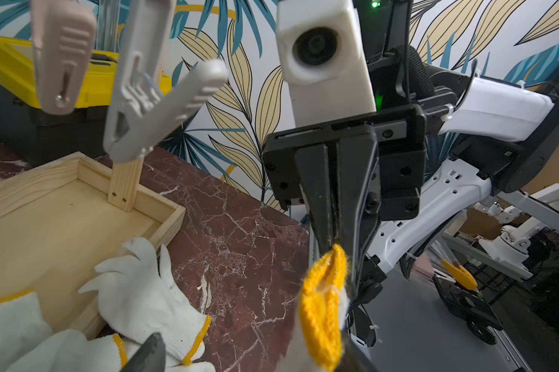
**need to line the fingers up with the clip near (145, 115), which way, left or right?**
left

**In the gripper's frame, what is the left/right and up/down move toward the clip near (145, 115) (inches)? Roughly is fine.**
1 to the left / 3 up

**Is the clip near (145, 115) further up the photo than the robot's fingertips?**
yes

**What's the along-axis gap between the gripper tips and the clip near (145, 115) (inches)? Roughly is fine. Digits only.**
1

